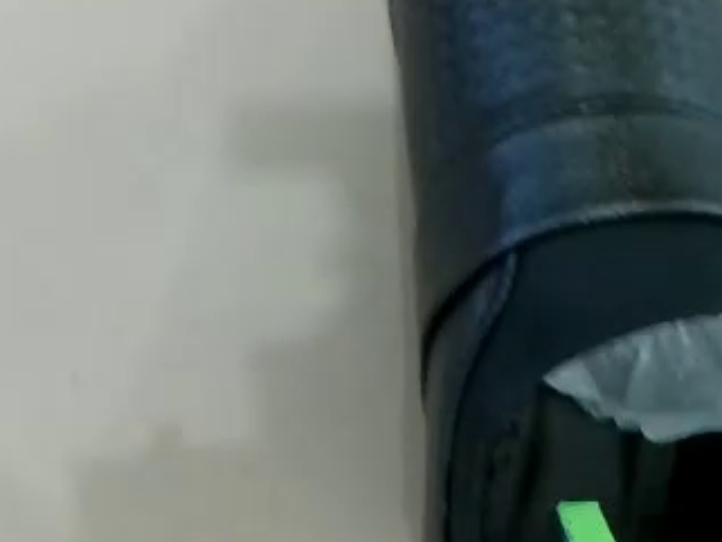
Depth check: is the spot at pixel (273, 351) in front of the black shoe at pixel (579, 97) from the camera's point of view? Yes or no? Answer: no
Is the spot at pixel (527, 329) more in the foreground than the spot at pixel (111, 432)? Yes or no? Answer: yes
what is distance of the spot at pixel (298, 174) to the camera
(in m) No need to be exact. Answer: around 0.21 m
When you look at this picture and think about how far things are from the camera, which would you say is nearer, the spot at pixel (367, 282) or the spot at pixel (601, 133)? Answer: the spot at pixel (601, 133)
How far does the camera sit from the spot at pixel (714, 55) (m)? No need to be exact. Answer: around 0.15 m
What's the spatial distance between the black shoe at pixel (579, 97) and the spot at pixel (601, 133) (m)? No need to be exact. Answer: around 0.01 m
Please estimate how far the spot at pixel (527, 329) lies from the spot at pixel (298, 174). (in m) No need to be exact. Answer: around 0.10 m
